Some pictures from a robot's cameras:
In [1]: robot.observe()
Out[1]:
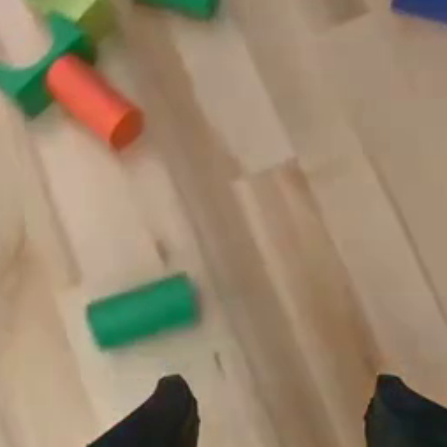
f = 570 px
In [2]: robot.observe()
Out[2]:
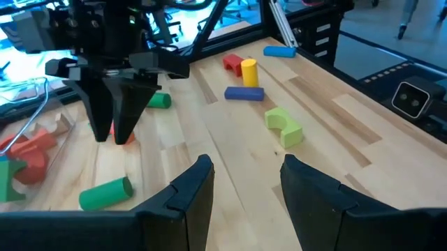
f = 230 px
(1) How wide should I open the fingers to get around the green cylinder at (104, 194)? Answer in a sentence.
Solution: To grasp the green cylinder at (104, 194), the gripper must open about 3.2 centimetres.
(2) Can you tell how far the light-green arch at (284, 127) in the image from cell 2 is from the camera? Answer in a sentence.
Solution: The distance between the lens and the light-green arch at (284, 127) in the image from cell 2 is 35.2 centimetres.
